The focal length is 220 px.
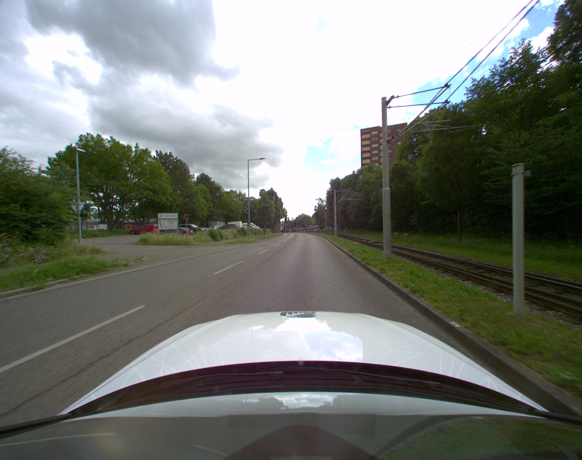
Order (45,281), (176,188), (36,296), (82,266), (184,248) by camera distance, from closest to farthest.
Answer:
(36,296) < (45,281) < (82,266) < (184,248) < (176,188)

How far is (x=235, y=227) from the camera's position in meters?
35.6

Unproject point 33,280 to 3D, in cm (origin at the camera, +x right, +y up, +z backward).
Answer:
(-722, -141, -600)

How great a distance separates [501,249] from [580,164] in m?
6.42

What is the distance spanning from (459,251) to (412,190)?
1682 cm

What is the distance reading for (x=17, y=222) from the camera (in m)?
9.64

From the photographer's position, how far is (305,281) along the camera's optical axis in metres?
6.27

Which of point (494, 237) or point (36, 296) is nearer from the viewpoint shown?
point (36, 296)

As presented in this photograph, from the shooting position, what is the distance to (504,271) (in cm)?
733

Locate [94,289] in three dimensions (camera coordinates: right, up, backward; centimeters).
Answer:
(-531, -159, -577)

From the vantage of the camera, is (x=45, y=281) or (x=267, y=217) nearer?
(x=45, y=281)

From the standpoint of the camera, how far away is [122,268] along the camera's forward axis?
8558mm

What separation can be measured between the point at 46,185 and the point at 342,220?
6288 centimetres

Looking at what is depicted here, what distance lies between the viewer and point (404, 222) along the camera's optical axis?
29.0 m

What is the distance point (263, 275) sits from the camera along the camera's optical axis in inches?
283

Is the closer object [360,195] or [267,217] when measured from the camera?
[267,217]

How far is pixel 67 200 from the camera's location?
431 inches

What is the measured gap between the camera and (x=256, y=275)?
23.4 feet

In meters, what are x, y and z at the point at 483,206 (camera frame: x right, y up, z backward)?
(17.46, 2.01, -20.21)

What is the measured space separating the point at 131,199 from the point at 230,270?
4044 cm

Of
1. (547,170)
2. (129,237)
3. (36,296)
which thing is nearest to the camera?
(36,296)

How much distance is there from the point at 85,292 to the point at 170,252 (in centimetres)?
1024

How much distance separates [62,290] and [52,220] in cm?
782
